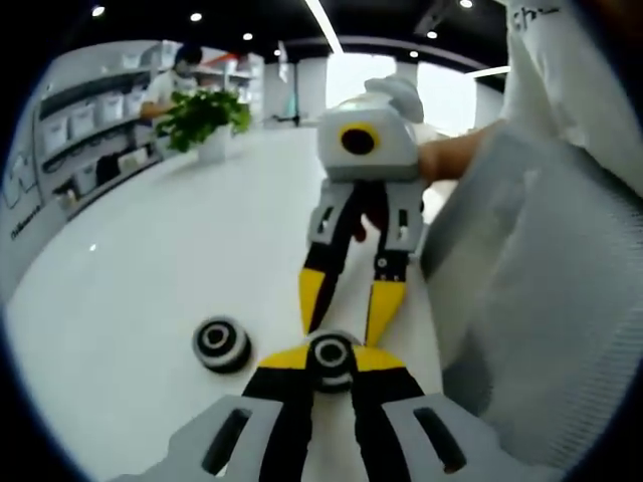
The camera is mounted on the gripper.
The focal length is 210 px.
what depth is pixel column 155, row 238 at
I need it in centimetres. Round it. 25
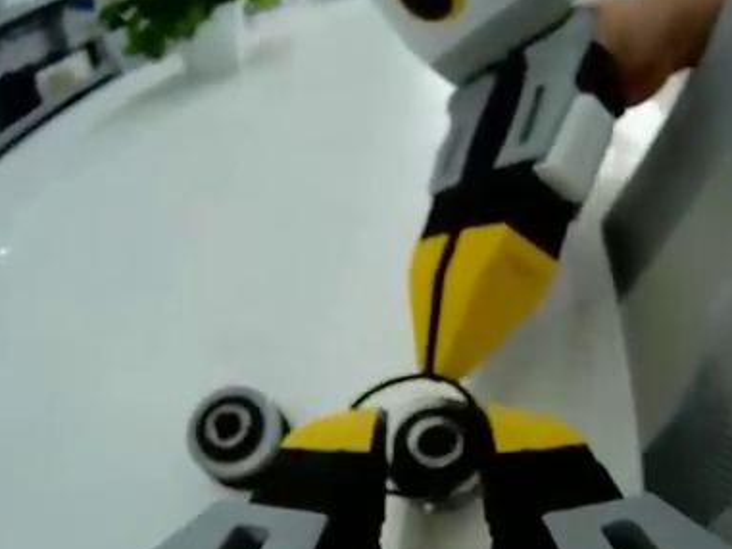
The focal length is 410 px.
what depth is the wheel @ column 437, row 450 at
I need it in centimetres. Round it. 13
